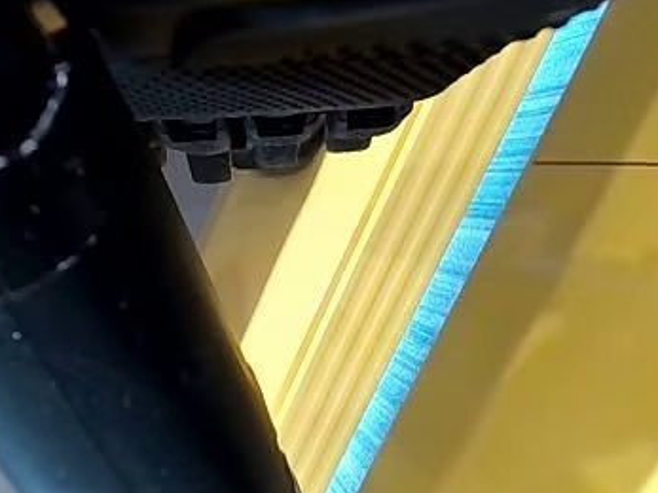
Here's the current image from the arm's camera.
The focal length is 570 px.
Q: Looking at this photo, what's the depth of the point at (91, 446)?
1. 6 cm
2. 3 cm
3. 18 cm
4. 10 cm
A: 1.
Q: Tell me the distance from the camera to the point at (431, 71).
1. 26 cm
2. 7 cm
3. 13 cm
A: 2.
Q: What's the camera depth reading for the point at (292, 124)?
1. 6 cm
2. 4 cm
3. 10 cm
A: 3.
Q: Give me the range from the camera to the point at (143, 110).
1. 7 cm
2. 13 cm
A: 1.
